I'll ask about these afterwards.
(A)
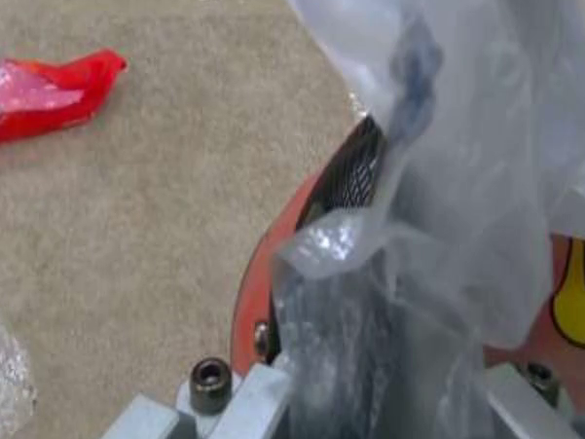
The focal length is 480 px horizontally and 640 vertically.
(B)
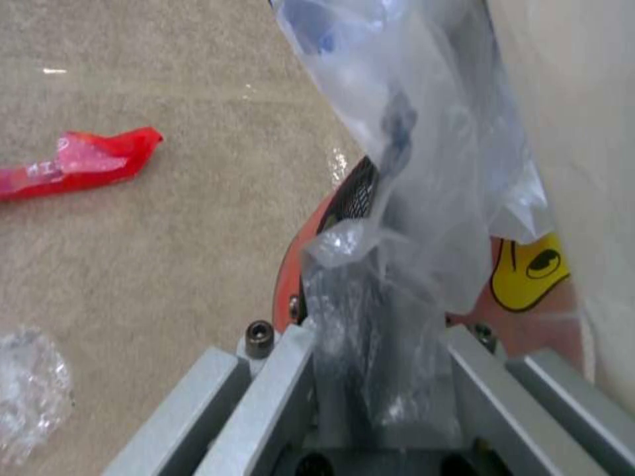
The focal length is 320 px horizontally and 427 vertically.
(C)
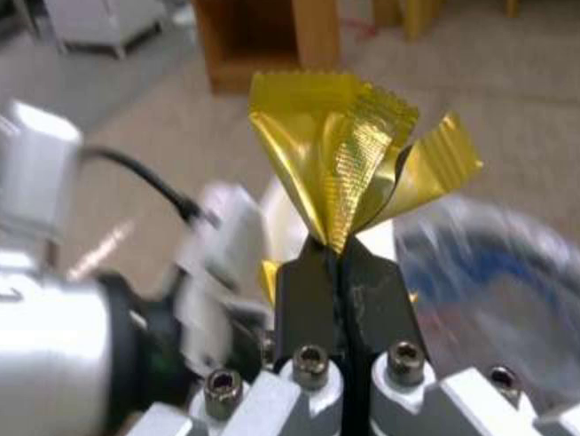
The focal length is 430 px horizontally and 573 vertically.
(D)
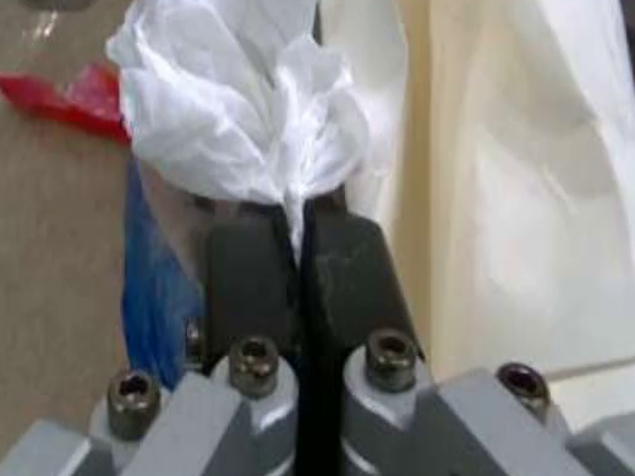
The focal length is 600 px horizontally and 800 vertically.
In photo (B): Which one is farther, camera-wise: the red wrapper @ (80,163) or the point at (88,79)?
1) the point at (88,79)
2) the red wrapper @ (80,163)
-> 1)
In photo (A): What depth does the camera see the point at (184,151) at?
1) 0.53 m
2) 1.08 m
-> 1)
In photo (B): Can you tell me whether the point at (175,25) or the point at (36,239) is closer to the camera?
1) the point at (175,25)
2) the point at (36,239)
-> 2)
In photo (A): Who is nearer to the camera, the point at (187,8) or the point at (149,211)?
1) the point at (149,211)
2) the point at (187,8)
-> 1)
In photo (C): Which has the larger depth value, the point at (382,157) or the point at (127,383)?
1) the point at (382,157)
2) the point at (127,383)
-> 2)
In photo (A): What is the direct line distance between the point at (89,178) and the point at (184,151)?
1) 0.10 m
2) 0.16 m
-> 1)
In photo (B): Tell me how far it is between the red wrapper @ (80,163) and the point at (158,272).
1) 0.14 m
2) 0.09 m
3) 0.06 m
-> 1)
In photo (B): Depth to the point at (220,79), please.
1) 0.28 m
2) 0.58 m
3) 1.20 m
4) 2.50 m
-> 2)
